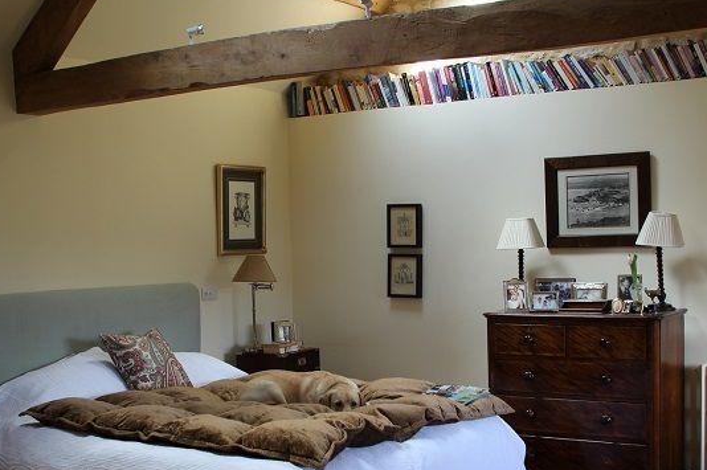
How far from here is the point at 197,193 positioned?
22.1 feet

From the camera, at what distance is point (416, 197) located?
6.99 meters

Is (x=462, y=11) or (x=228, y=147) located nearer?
(x=462, y=11)

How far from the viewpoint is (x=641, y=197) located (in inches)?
242

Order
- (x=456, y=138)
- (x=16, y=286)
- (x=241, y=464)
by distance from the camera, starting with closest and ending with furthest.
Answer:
(x=241, y=464)
(x=16, y=286)
(x=456, y=138)

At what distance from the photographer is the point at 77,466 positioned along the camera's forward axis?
4.37 metres

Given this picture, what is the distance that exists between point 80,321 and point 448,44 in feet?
8.89

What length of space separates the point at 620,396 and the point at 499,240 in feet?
4.15

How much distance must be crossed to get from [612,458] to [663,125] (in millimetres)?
1969

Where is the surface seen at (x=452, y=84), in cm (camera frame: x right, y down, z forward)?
(65, -99, 688)

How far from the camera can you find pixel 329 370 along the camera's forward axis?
7.42m

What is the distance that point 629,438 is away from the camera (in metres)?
5.63

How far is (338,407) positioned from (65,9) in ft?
8.22

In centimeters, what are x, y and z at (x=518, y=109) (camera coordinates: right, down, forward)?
(104, -79, 656)

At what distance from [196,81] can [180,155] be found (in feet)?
5.19

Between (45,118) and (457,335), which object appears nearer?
(45,118)

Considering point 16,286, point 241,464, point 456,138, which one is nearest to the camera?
point 241,464

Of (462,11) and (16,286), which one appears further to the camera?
(16,286)

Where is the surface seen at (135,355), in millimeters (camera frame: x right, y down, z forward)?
(-1169, 647, 5501)

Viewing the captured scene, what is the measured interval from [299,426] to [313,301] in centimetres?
332

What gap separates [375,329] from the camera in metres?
7.15

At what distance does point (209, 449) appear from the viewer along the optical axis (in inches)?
165

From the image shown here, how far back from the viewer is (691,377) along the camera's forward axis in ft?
19.8
